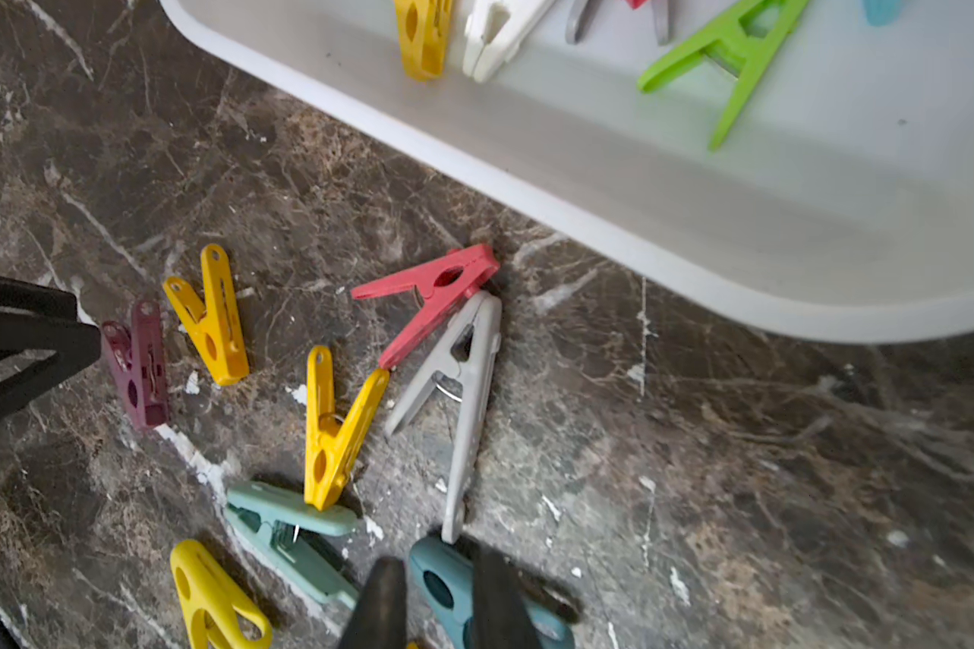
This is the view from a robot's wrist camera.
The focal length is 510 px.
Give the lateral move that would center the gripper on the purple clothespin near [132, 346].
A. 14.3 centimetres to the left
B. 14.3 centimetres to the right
A. 14.3 centimetres to the left

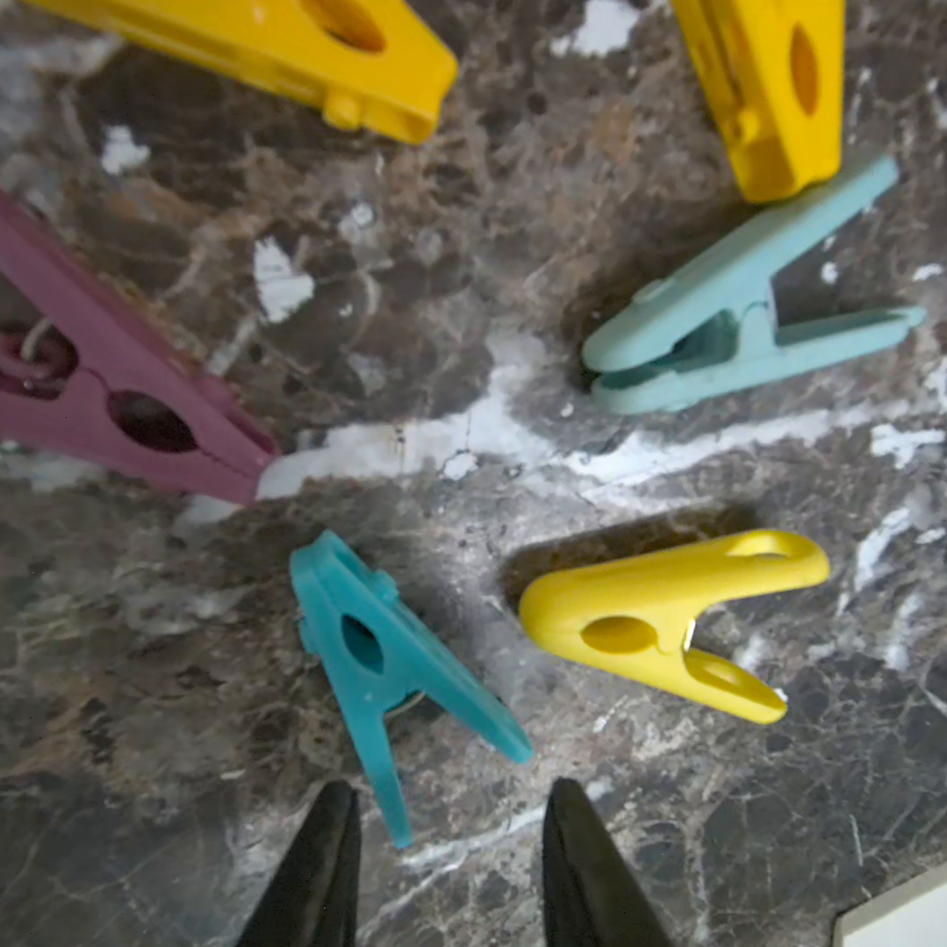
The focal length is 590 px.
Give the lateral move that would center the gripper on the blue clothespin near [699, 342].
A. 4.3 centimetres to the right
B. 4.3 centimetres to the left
A. 4.3 centimetres to the right

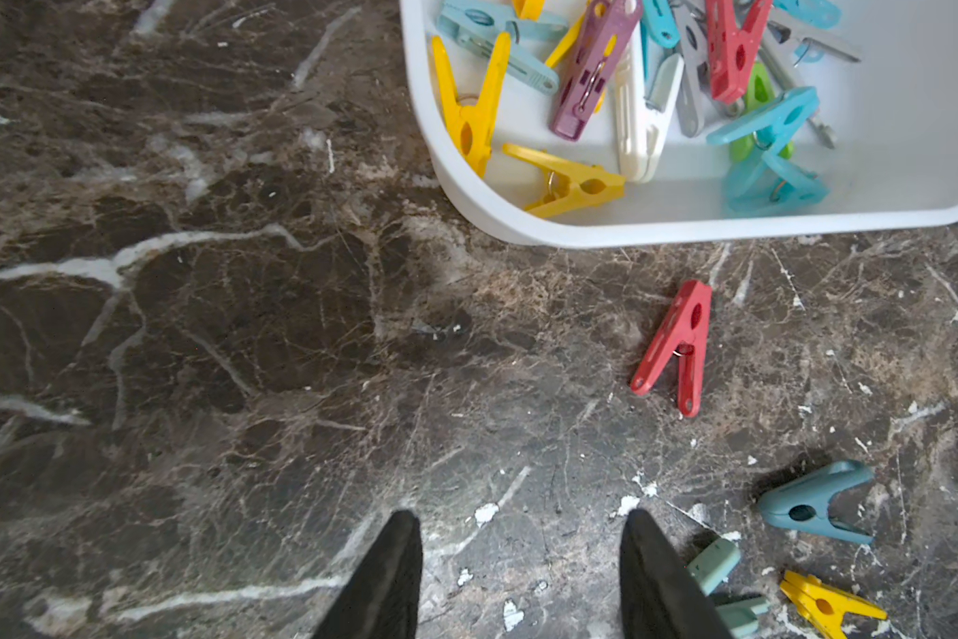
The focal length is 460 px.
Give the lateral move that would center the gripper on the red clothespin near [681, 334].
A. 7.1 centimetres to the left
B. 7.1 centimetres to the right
B. 7.1 centimetres to the right

